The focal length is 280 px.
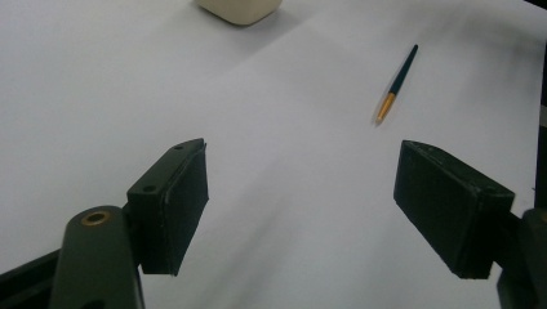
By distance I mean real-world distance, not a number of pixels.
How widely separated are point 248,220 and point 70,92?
0.163 meters

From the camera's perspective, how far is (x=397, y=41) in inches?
12.56

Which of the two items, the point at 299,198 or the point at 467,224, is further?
the point at 299,198

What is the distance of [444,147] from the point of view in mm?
235

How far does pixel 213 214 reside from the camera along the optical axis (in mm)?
169

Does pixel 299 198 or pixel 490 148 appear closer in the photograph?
pixel 299 198

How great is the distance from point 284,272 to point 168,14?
0.865ft

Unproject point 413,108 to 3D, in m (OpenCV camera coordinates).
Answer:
(0.129, -0.043, 0.257)

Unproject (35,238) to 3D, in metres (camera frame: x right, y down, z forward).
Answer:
(-0.124, 0.044, 0.145)

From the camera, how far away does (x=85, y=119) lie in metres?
0.193

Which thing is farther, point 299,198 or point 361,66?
point 361,66

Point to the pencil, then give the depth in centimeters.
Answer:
[399, 84], 26.5 centimeters

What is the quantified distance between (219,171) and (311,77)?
13.0cm

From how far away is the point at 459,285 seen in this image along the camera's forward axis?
0.170 metres

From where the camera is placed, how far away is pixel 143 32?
256 mm

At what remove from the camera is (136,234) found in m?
0.071

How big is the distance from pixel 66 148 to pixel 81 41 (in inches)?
4.48

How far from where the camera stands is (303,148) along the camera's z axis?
0.688ft
